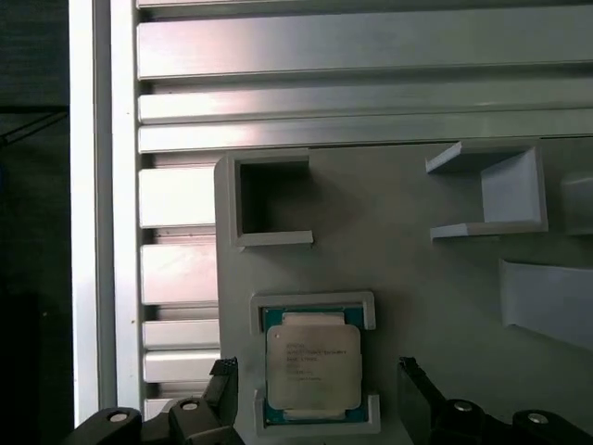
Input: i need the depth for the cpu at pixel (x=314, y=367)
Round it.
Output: 17 centimeters.
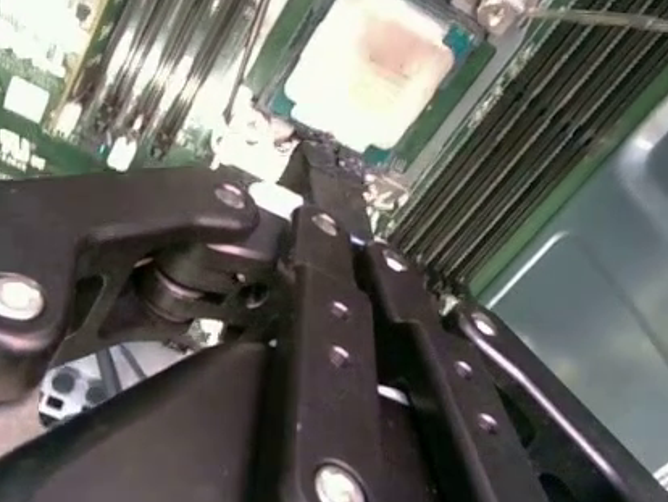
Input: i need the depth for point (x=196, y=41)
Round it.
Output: 20 centimeters.
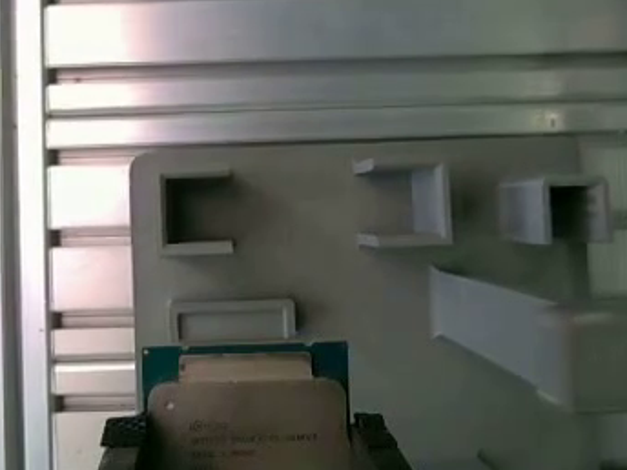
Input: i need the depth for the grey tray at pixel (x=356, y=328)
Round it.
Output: 36 centimeters.
